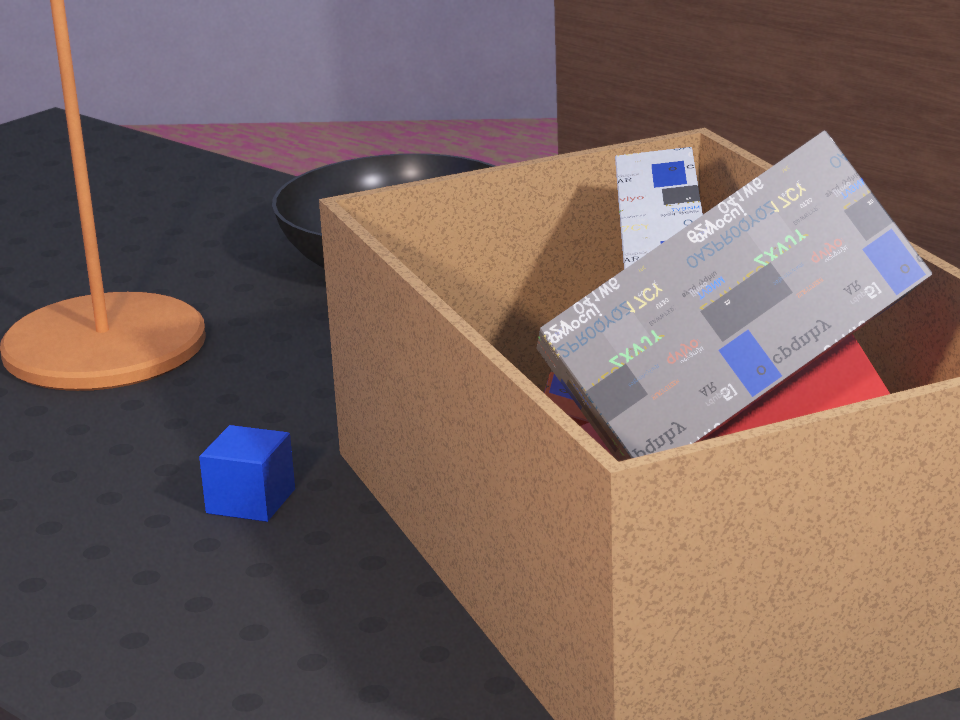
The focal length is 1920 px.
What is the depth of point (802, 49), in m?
1.952
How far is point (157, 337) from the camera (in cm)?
134.5
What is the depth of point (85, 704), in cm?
97.2
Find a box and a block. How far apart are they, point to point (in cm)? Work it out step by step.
Box: pixel (732, 304), depth ~ 92.9 cm
Block: pixel (247, 473), depth ~ 112.0 cm
Difference in the image plane ~ 27.4 cm
Depth difference = 112.0 - 92.9 = 19.1 cm
Distance = sqrt(difference in the image plane**2 + depth difference**2) = sqrt(27.4**2 + 19.1**2) = 33.4 cm
